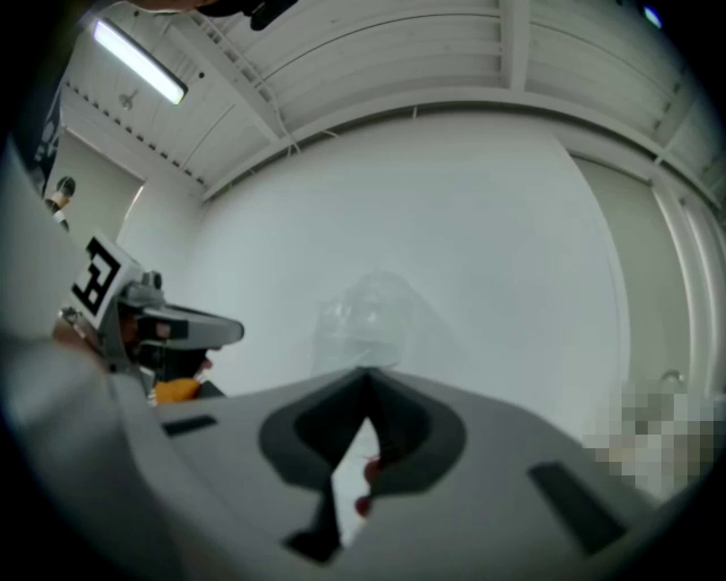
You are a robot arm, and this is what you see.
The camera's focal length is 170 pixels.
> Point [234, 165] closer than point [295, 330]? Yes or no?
No.
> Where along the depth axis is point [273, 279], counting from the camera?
About 86.4 cm.
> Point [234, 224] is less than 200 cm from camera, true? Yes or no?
Yes.
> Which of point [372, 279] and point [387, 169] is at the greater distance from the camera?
Point [387, 169].
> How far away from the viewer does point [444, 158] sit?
About 71.1 cm.
